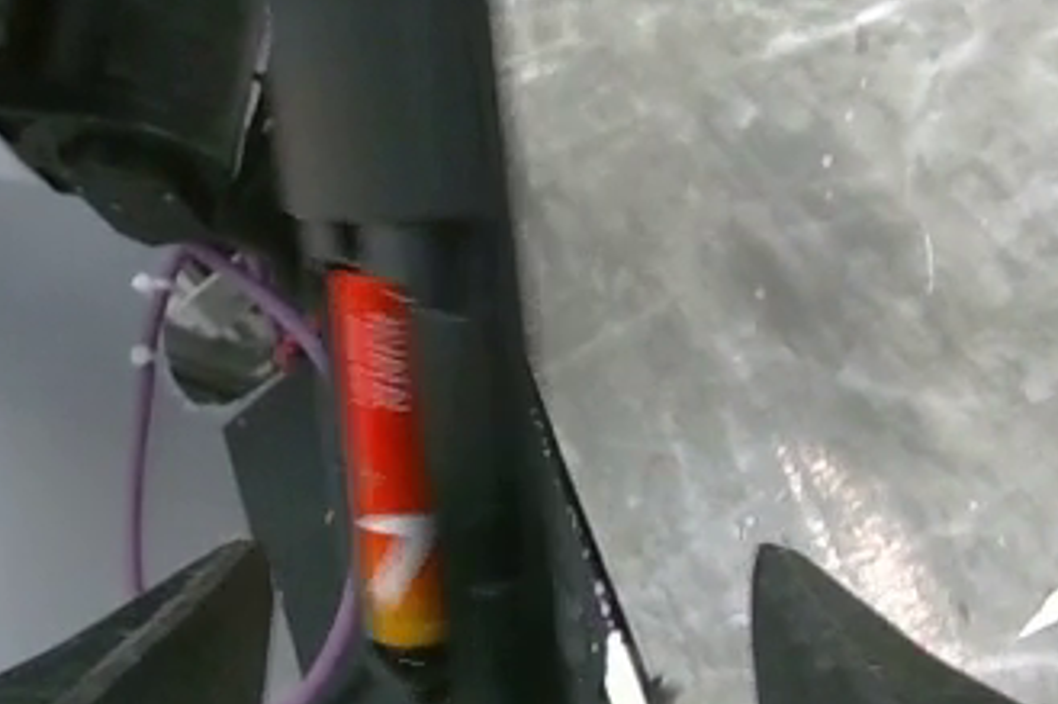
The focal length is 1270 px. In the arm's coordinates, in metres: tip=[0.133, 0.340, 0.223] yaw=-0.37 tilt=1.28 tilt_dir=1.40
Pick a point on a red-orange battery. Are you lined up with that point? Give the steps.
Red-orange battery: pixel (374, 326)
Where the gripper would land if lowered vertically: (505, 573)
Gap right in the picture ≈ 0.004 m
Gap up in the picture ≈ 0.021 m
Picture right, in the arm's axes = (cos(yaw), sin(yaw)) = (cos(-0.37), sin(-0.37)) = (0.932, -0.362)
Picture up, in the arm's axes = (-sin(yaw), cos(yaw)) = (0.362, 0.932)
Move = gap right × picture right + gap up × picture up = 0.004 × (0.932, -0.362) + 0.021 × (0.362, 0.932) = (0.011, 0.018) m
New position = tip + move = (0.133, 0.340) + (0.011, 0.018) = (0.144, 0.358) m
Length of the move = √(0.011² + 0.018²) = 0.021 m
Lined up (within 0.02 m)? 0.021 ≥ 0.02, so no
